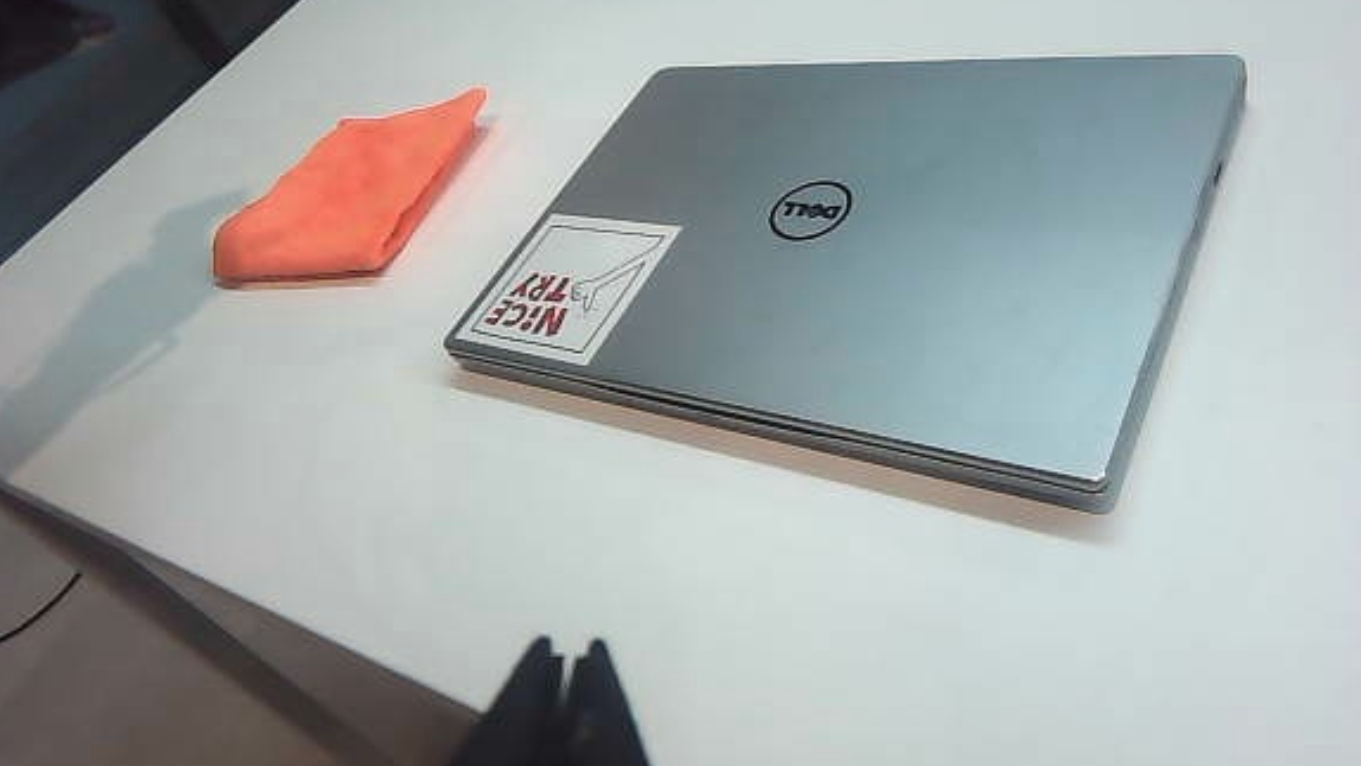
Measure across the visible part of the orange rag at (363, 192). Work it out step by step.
Actual size ≈ 18.7 cm
Opposite edges: (265, 278), (483, 88)
Size in the image = sqrt((483 - 265)^2 + (278 - 88)^2) = 289 px
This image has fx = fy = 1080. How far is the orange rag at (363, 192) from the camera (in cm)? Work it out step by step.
Distance = focal length * actual size / size in the image = 1080 * 18.7 / 289 = 69.9 cm
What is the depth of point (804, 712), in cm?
35.0
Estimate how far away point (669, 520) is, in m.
0.429
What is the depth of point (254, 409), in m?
0.603
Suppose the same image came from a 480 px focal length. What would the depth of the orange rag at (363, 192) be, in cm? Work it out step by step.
Distance = focal length * actual size / size in the image = 480 * 18.7 / 289 = 31.1 cm
